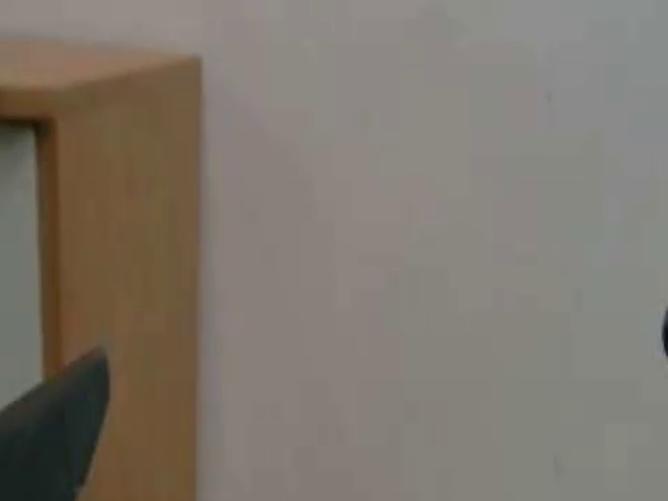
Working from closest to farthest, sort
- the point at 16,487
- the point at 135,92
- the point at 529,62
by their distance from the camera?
the point at 16,487
the point at 135,92
the point at 529,62

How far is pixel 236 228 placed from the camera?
0.738m

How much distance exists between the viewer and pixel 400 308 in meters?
0.746

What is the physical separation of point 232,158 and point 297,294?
5.15 inches

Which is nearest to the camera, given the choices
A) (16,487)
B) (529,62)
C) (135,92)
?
(16,487)

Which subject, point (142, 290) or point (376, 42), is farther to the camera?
point (376, 42)

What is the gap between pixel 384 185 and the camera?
71.8 centimetres

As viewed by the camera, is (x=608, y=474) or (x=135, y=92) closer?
(x=135, y=92)

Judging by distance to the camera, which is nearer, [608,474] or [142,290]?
[142,290]

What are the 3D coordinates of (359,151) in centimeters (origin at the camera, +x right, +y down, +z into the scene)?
(2.6, -7.7, 71.2)

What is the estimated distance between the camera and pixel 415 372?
0.761 metres

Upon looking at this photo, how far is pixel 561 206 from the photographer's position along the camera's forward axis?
0.711m

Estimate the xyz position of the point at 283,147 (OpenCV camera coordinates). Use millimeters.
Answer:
(-53, -80, 716)

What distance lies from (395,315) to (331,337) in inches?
2.91

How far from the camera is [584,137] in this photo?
2.279ft

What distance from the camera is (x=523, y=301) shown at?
2.415 ft

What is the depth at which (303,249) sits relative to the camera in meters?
0.739

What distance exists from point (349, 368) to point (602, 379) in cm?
28.0

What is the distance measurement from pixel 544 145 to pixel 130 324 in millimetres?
428

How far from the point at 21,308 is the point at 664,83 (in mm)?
602

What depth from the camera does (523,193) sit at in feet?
2.331

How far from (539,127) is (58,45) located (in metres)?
0.481

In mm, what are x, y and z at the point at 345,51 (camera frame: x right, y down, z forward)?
(11, -150, 691)
